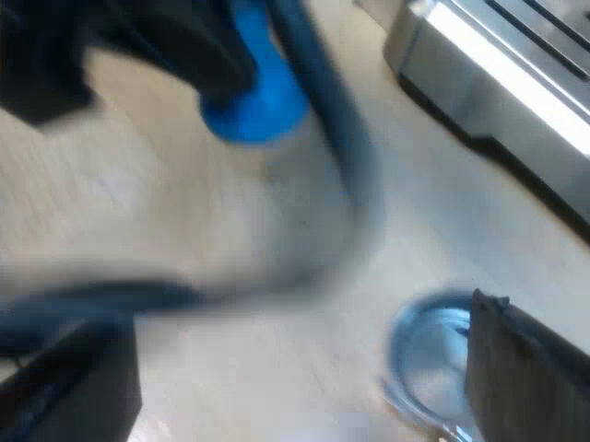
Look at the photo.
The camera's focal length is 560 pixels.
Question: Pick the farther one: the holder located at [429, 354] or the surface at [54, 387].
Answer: holder located at [429, 354]

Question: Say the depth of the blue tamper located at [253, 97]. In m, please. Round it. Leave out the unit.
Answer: 0.24

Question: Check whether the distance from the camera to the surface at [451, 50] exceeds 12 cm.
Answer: yes

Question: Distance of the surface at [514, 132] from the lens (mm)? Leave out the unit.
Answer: 268

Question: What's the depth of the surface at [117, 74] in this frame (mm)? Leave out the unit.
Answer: 334

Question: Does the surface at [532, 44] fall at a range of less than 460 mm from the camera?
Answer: yes

